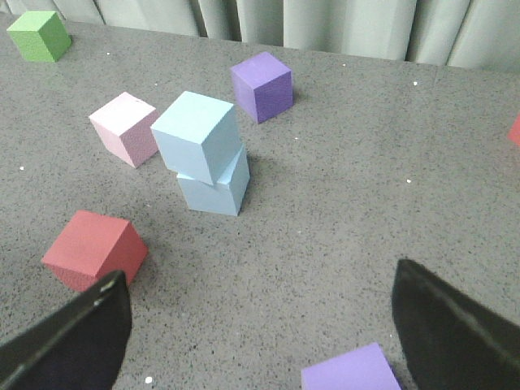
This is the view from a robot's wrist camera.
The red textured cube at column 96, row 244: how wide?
I'd say 3.3 in.
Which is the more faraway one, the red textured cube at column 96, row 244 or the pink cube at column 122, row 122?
It would be the pink cube.
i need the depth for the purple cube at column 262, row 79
It's roughly 20.2 in from the lens.
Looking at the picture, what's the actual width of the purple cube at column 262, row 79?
3.4 in, roughly.
